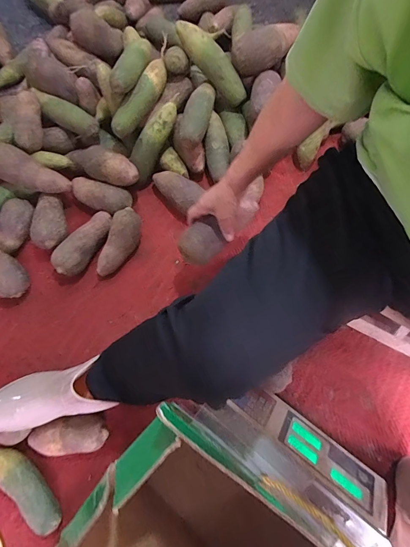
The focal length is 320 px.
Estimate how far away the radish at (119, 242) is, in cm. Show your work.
Edges: (129, 207), (104, 277)
Actual span ≈ 16.7 cm
Span in pixels = √((129 − 104)² + (277 − 207)²) = 74 px
Depth = focal length × actual span / span in pixels = 320 × 16.7 / 74 = 72.2 cm
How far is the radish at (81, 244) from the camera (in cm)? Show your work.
Edges: (56, 272), (111, 218)
Actual span ≈ 17.2 cm
Span in pixels = √((111 − 56)² + (272 − 218)²) = 77 px
Depth = focal length × actual span / span in pixels = 320 × 17.2 / 77 = 71.5 cm
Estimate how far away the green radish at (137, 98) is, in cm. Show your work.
Edges: (164, 64), (116, 136)
Actual span ≈ 19.4 cm
Span in pixels = √((164 − 116)² + (136 − 64)²) = 87 px
Depth = focal length × actual span / span in pixels = 320 × 19.4 / 87 = 71.4 cm
